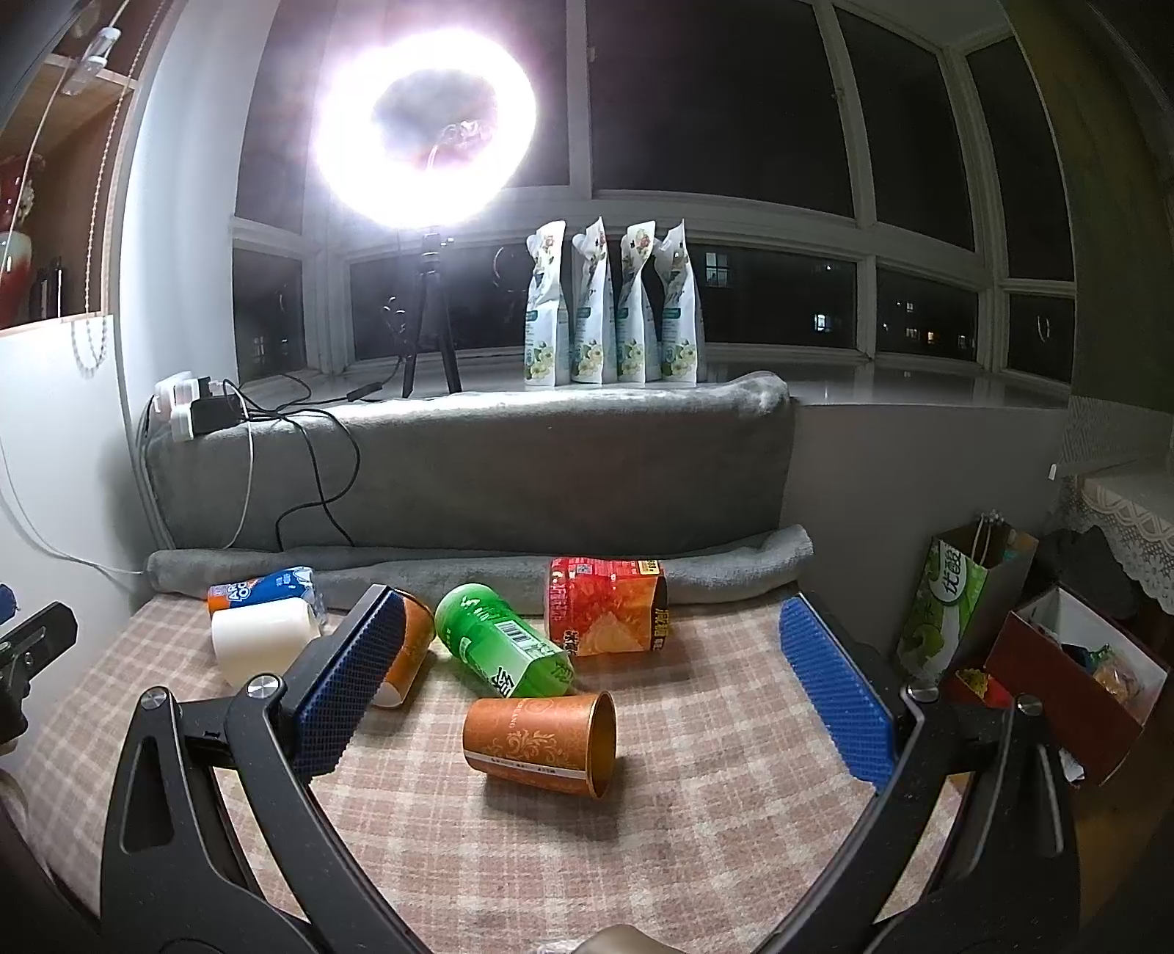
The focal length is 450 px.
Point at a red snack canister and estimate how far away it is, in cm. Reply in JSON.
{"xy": [604, 605], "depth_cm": 33.8}
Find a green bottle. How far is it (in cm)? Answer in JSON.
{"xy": [503, 643], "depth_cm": 30.5}
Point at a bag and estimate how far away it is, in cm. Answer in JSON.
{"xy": [954, 601], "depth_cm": 46.1}
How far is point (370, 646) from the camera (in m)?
0.089
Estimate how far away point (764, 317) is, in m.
1.218
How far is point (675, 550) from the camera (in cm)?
48.5
